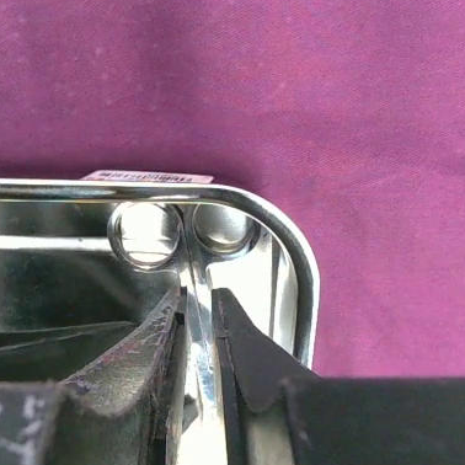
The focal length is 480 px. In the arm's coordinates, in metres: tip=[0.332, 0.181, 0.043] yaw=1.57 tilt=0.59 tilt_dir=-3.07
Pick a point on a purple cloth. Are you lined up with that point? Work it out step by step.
Purple cloth: pixel (375, 80)
Where the gripper would land: (204, 269)
Offset right in the picture ≈ 0.053 m
Offset up in the picture ≈ 0.064 m
Picture right, in the arm's axes = (cos(yaw), sin(yaw)) = (cos(1.57), sin(1.57)) = (0.001, 1.000)
Picture up, in the arm's axes = (-sin(yaw), cos(yaw)) = (-1.000, 0.001)
Move = offset right * picture right + offset up * picture up = 0.053 * (0.001, 1.000) + 0.064 * (-1.000, 0.001) = (-0.064, 0.053) m
Goal = tip + move = (0.332, 0.181) + (-0.064, 0.053) = (0.268, 0.234) m
Length of the move = sqrt((-0.064)^2 + 0.053^2) = 0.083 m
Lined up (within 0.02 m)? 0.083 >= 0.02, so no
